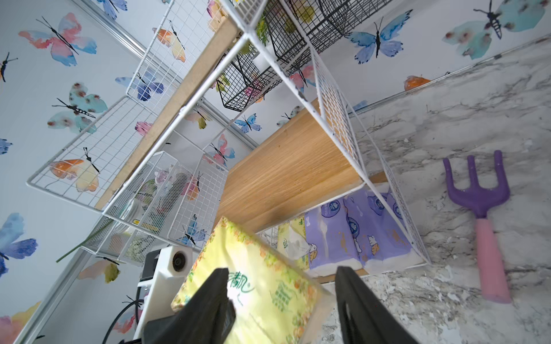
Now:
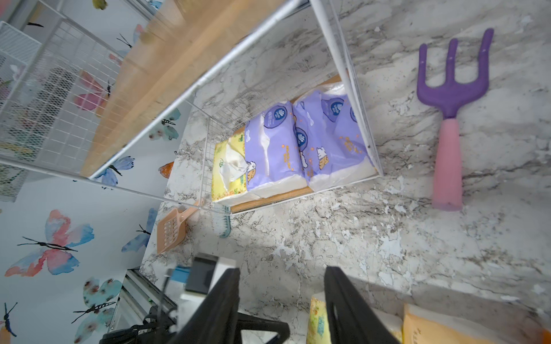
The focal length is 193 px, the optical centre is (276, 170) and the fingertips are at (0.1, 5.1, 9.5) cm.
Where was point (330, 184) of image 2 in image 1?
[383, 268]
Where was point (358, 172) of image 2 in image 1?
[407, 260]
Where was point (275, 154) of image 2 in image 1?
[333, 239]
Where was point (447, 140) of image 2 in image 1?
[484, 237]
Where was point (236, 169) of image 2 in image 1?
[298, 249]
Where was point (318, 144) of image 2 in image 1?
[368, 233]
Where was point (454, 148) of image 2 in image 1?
[491, 245]
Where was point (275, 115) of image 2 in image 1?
[330, 206]
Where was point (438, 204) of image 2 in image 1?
[487, 296]
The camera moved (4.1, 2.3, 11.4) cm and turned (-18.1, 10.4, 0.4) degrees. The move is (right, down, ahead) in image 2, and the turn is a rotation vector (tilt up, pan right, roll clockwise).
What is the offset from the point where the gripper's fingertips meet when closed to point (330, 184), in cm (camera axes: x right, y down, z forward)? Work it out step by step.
Same point in image 1: (383, 268)
Lens distortion: small, but non-square pixels can throw off triangulation
Depth by eye ≈ 25.9 cm
Right of the camera ≈ 7.2 cm
Down from the camera ≈ 1.6 cm
From the fingertips = (right, down, depth) − fingertips = (7.2, 1.6, 25.9) − (0.1, 5.1, 9.5) = (7.1, -3.5, 16.4) cm
Would closing now pinch that exact spot? no
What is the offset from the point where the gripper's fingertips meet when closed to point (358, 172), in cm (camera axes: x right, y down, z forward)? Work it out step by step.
Same point in image 1: (407, 260)
Lens distortion: small, but non-square pixels can throw off triangulation
Depth by eye ≈ 24.6 cm
Right of the camera ≈ 10.4 cm
Down from the camera ≈ 0.1 cm
From the fingertips = (right, down, depth) − fingertips = (10.4, 0.1, 24.6) − (0.1, 5.1, 9.5) = (10.3, -5.0, 15.1) cm
Would closing now pinch that exact spot? no
